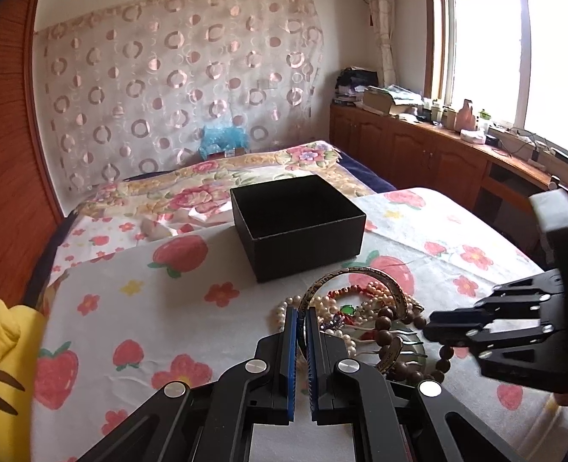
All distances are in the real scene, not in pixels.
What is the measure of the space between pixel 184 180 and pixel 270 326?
1174 mm

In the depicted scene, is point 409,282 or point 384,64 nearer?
point 409,282

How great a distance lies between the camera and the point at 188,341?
21.0 centimetres

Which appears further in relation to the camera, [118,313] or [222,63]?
[222,63]

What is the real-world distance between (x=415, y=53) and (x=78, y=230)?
2.42 meters

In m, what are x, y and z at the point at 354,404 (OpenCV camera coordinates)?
(0.020, 0.050, 0.062)

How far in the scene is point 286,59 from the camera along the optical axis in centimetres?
177.8

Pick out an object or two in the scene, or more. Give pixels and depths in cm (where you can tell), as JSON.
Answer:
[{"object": "yellow plush", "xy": [1, 390]}, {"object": "bed", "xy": [217, 173], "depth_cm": 126.6}, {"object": "wooden cabinet", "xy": [429, 156], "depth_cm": 135.0}, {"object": "metal bangle-like watch band", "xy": [361, 277]}]

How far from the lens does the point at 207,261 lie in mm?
305

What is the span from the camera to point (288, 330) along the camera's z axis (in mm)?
97

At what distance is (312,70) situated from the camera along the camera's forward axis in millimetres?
1894

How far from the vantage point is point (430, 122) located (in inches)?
59.35

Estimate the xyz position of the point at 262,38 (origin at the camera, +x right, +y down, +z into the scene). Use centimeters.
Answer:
(-19.5, -151.1, 163.2)

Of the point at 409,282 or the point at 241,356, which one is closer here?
the point at 241,356

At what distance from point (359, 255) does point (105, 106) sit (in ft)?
6.79

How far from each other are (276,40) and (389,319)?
2.18 meters

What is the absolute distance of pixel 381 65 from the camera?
1.75 metres

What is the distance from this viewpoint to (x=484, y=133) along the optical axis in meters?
1.10
